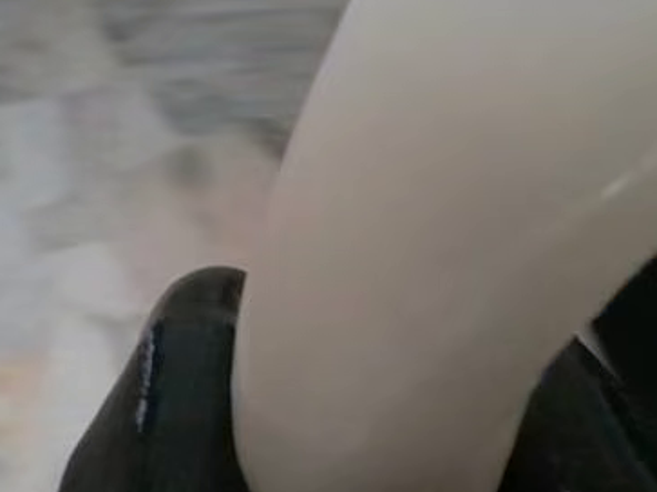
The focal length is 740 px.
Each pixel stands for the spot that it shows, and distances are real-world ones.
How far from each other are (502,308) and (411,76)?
27 mm

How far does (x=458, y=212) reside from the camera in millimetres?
78

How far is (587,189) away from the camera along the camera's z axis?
2.97 inches

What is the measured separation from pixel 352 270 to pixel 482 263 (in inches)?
0.58

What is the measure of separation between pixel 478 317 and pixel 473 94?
0.96 inches

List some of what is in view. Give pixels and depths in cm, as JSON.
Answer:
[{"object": "pale dustpan handle", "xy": [523, 154], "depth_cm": 7.4}]

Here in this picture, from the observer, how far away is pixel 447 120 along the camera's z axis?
0.076 m

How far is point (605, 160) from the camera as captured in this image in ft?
0.242

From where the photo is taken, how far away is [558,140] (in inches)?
2.89

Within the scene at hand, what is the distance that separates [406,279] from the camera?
0.082 meters

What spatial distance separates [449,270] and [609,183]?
0.017 m

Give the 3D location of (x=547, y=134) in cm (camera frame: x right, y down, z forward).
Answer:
(2.1, -1.0, 7.3)

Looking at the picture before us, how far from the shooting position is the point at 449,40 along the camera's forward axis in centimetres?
7.6

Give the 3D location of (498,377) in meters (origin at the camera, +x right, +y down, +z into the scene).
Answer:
(0.021, 0.016, 0.091)

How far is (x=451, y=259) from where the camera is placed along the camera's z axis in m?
0.080
